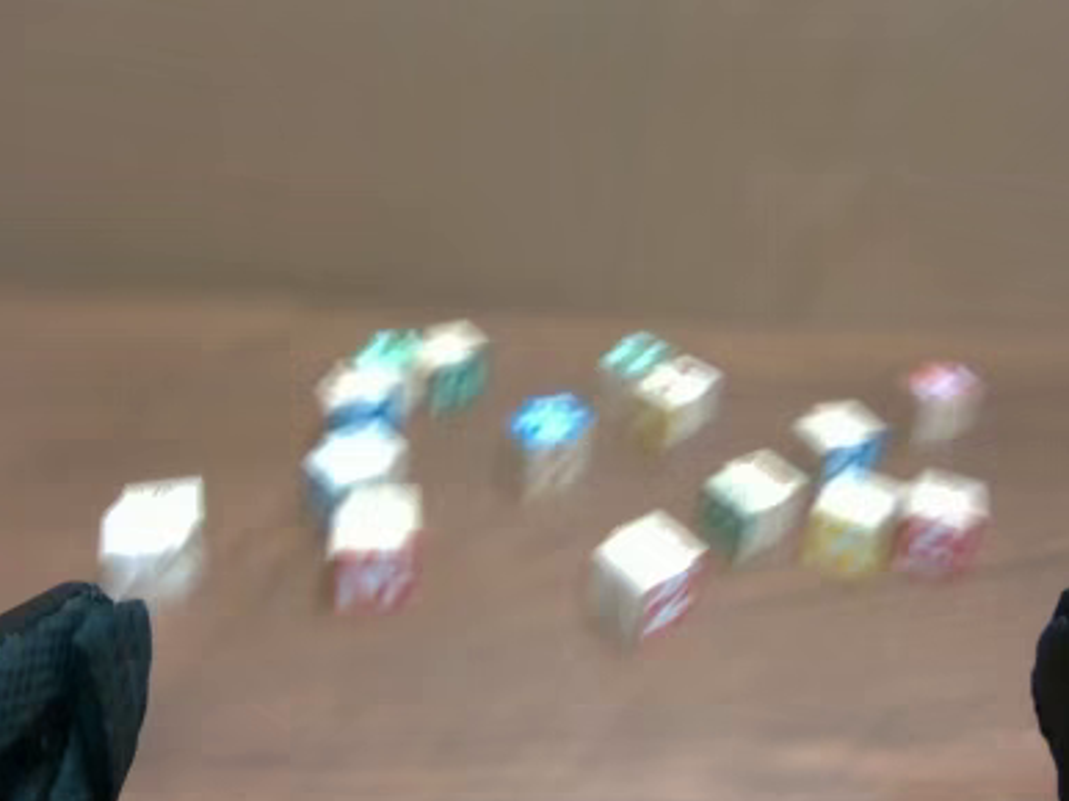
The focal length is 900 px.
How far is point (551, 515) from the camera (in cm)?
43.3
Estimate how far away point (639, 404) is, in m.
0.508
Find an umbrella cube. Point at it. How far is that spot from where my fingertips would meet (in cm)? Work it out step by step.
Where the fingertips would meet: pixel (549, 637), depth ~ 9.5 cm
Umbrella cube: pixel (374, 534), depth ~ 35.9 cm
Ahead = object depth - fingertip depth = 35.9 - 9.5 = 26.4 cm
Right of the fingertips ~ -7.3 cm
Down from the fingertips ~ 5.2 cm
Straight-line distance = sqrt(ahead**2 + right**2 + down**2) = sqrt(26.4**2 + (-7.3)**2 + 5.2**2) = 27.9 cm
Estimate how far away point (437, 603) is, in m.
0.370
